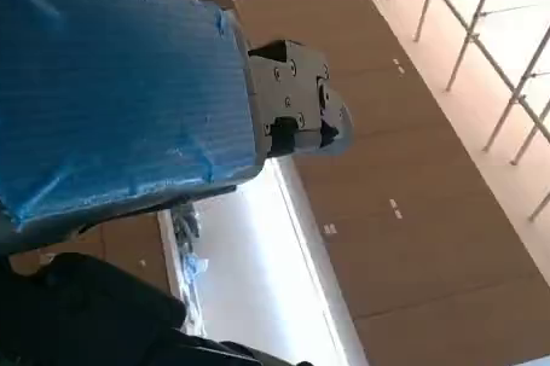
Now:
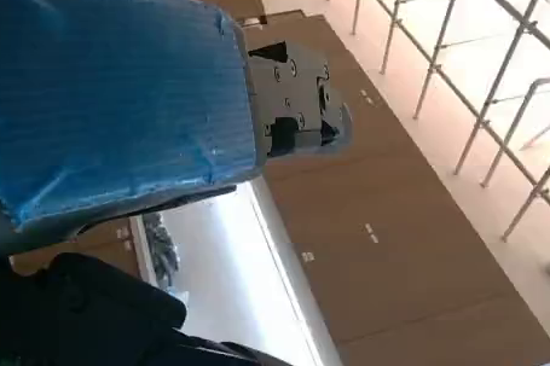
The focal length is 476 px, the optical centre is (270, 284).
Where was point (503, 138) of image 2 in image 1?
[539, 114]
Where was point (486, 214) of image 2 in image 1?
[515, 194]
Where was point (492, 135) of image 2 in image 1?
[528, 112]
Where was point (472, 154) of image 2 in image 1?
[504, 130]
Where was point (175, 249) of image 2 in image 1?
[197, 216]
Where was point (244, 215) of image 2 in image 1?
[267, 188]
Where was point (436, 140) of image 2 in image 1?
[468, 115]
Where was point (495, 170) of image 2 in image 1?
[527, 149]
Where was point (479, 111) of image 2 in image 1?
[515, 85]
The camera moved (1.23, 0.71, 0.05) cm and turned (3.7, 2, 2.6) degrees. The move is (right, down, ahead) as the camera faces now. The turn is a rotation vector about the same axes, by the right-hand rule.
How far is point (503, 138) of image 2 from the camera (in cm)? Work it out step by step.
Same point in image 1: (539, 114)
Lens distortion: small
Corrected for the turn = (539, 114) rotated by (-3.7, -2, -2.6) degrees = (505, 140)
Shift in x = 505 − 503 = 2 px, too small to triangulate
Depth by eye ≈ 287.7 cm
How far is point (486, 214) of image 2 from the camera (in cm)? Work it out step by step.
Same point in image 1: (515, 194)
Lens distortion: small
Corrected for the turn = (515, 194) rotated by (-3.7, -2, -2.6) degrees = (488, 216)
Shift in x = 488 − 486 = 2 px, too small to triangulate
Depth by eye ≈ 271.7 cm
